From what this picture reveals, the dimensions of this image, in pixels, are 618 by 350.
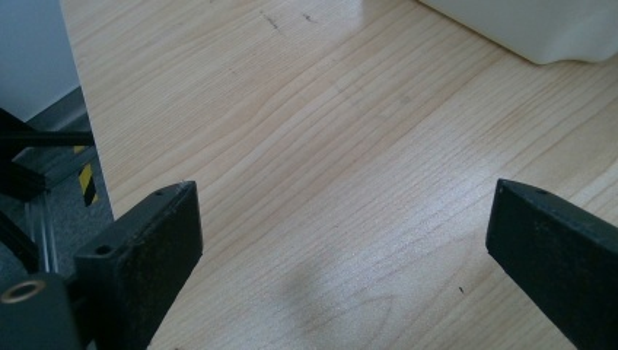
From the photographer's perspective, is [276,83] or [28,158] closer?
[276,83]

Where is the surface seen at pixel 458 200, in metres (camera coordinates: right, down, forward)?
(0.062, 0.011, 0.132)

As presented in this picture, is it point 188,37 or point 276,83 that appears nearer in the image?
point 276,83

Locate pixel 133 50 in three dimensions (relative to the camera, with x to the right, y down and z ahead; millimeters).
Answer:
(-145, -103, 259)

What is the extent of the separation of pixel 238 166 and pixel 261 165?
14 millimetres

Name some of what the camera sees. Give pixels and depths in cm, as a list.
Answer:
- white tray (540, 29): 13.6 cm

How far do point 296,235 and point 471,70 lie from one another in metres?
0.12

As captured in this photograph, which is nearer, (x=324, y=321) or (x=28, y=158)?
(x=324, y=321)

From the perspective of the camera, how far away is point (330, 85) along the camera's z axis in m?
0.18

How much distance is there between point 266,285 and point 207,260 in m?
0.03

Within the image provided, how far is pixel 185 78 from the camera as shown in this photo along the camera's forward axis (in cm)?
22.3

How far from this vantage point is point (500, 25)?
151 mm

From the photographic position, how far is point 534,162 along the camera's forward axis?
130 mm

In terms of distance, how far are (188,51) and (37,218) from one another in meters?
1.14

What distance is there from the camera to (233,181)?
0.17 metres

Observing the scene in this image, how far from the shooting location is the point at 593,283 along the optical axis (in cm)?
6.1

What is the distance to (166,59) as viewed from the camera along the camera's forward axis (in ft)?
0.79

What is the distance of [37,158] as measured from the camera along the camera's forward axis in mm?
1166
